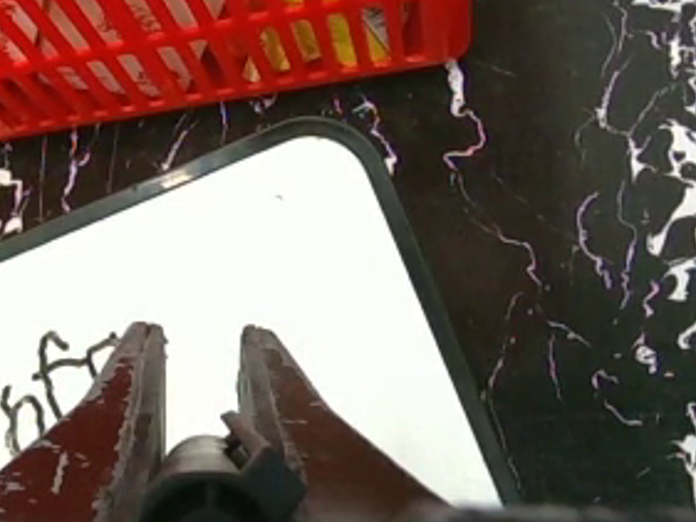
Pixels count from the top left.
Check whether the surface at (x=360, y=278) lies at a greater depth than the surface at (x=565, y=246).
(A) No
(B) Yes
(A)
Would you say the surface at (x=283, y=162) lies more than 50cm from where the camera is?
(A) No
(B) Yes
(A)
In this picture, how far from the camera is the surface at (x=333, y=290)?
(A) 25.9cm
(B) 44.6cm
(A)
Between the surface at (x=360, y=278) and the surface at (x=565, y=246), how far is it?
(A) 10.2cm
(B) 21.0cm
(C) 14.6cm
(C)
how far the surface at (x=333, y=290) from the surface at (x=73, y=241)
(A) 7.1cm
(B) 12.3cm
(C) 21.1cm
(A)
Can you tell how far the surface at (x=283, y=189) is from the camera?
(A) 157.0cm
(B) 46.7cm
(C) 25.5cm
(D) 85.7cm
(C)
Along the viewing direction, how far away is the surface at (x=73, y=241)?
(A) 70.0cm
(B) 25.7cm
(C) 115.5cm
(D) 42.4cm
(B)
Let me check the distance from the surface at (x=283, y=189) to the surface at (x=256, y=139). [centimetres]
1.5cm
